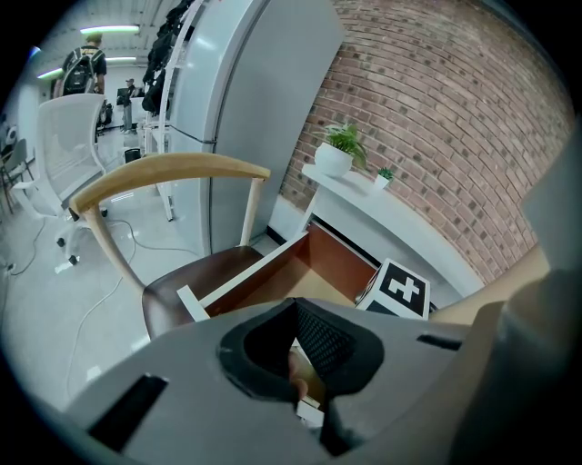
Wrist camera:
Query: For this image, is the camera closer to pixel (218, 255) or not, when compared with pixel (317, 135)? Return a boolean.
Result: true
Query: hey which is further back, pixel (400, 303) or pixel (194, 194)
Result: pixel (194, 194)
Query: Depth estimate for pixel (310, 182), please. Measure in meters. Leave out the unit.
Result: 0.852
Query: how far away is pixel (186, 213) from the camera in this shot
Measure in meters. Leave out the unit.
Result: 0.626
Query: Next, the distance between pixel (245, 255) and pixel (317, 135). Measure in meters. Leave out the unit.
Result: 0.773
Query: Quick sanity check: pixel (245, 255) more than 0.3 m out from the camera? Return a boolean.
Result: true
